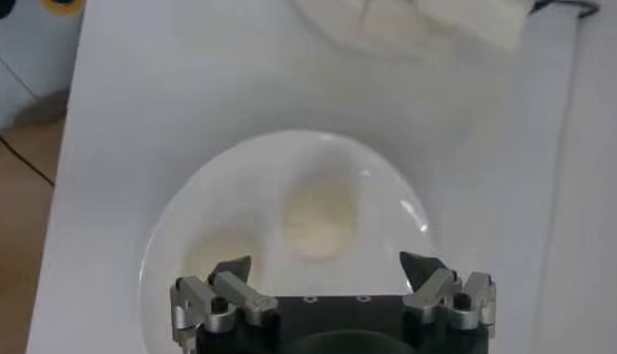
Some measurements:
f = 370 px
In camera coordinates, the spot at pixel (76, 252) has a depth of 13 inches.
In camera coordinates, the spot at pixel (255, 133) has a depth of 15 inches.
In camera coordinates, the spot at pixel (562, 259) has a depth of 19 inches.
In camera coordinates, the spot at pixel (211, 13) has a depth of 14 inches.
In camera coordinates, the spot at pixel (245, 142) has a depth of 14 inches.
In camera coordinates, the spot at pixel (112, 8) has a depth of 13 inches.
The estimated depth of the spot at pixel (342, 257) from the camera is 16 inches.
